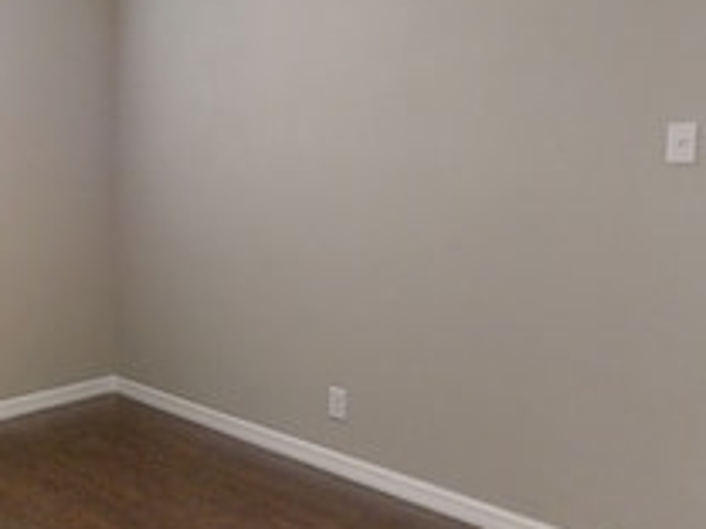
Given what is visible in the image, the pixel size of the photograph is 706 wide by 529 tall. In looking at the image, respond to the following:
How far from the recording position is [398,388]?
329 cm

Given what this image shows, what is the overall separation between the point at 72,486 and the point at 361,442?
1.18 m

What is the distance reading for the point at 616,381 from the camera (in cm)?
284

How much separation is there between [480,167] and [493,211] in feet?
0.53

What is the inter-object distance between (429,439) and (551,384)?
1.73 feet

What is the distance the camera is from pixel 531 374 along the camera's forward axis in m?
2.99

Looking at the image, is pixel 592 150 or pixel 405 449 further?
pixel 405 449

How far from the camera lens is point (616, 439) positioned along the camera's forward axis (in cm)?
286

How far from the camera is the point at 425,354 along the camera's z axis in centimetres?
322

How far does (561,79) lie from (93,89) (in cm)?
232

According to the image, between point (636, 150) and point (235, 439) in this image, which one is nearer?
point (636, 150)

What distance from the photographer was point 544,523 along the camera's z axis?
9.86 ft

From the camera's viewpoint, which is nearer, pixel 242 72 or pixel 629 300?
pixel 629 300

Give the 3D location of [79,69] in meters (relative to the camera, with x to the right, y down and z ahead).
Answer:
(-1.42, -1.01, 3.90)

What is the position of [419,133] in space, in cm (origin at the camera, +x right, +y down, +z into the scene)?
(20, -49, 314)

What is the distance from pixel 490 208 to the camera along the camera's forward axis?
301 centimetres

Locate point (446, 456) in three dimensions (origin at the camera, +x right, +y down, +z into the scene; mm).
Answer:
(289, 705, 3203)

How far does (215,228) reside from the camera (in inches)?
149

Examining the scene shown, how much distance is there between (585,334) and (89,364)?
250 cm

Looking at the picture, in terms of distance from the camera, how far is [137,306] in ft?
13.7

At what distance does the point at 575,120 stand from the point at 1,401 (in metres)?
2.80
